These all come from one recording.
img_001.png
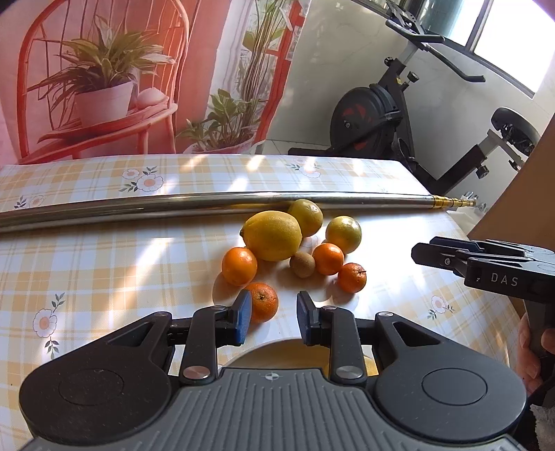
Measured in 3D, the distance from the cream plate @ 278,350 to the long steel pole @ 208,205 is 7.2 inches.
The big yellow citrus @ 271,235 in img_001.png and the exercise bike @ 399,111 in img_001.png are 42.3 inches apart.
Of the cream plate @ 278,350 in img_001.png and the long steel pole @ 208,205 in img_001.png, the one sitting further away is the long steel pole.
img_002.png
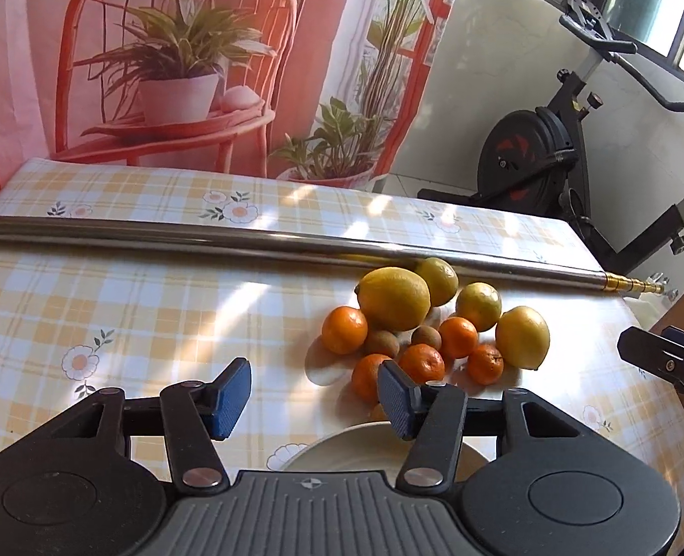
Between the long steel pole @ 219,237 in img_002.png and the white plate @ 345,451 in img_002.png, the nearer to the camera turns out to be the white plate.
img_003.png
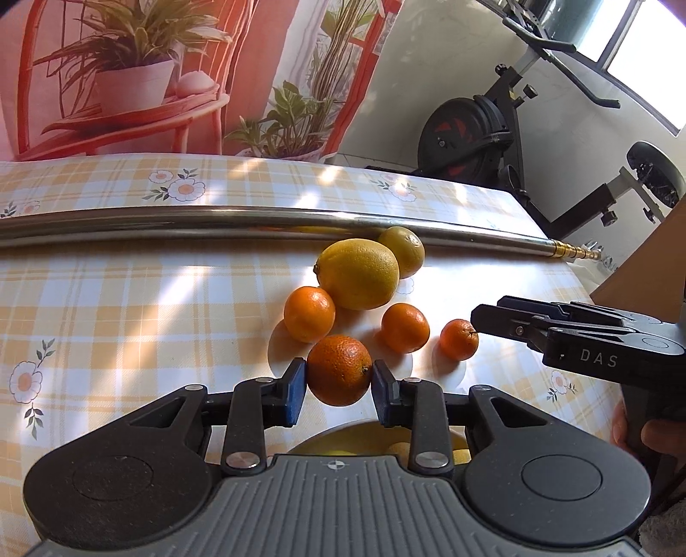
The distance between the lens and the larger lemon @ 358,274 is 9.0 inches.
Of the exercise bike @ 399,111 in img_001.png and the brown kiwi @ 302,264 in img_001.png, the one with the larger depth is the exercise bike.
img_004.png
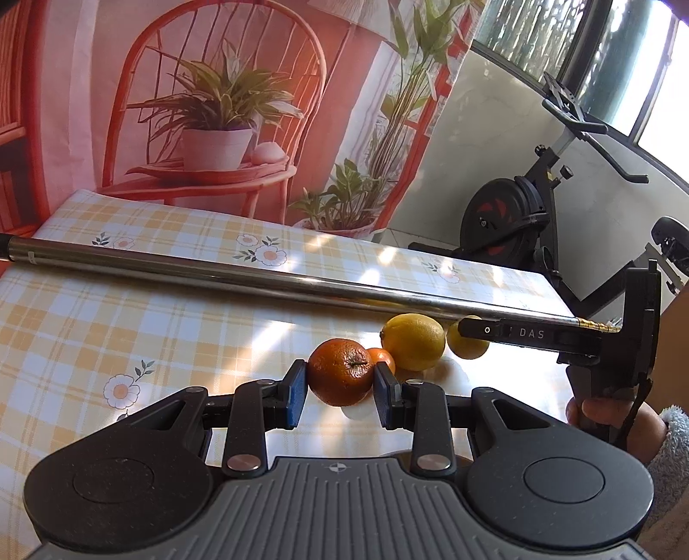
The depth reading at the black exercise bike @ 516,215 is 44.8 inches.
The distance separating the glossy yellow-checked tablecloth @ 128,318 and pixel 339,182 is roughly 27.3 inches.
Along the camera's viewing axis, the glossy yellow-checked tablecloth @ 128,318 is 9.8 inches out.
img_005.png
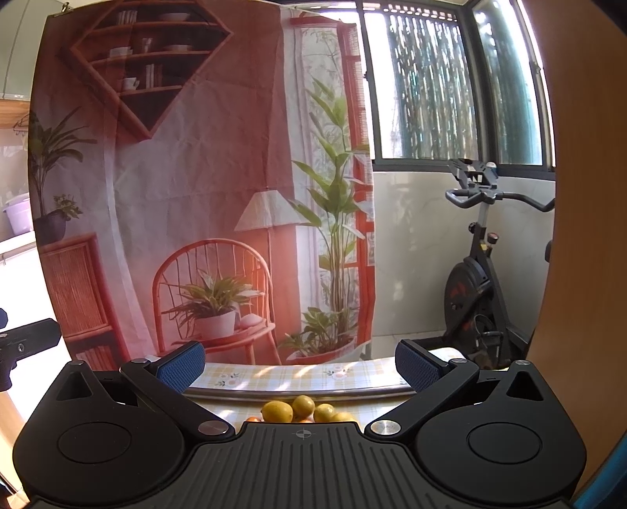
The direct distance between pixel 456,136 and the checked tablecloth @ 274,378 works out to 68.0 inches.
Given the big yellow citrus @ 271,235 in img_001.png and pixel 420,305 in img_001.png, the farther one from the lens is pixel 420,305 in img_001.png.
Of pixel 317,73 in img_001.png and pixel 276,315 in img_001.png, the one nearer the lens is pixel 276,315 in img_001.png.
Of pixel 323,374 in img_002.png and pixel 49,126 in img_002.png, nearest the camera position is pixel 323,374 in img_002.png.
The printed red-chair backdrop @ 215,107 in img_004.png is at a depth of 18.1 inches.
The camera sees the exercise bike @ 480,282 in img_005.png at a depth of 45.1 inches.
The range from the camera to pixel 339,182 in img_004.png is 32.9 inches.
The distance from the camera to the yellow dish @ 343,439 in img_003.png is 6.6 inches.
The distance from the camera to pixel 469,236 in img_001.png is 19.6 inches.
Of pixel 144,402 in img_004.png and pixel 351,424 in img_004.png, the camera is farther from pixel 351,424 in img_004.png.
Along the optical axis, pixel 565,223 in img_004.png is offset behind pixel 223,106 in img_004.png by 27.2 inches.
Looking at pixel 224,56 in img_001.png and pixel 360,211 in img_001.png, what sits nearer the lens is pixel 360,211 in img_001.png.
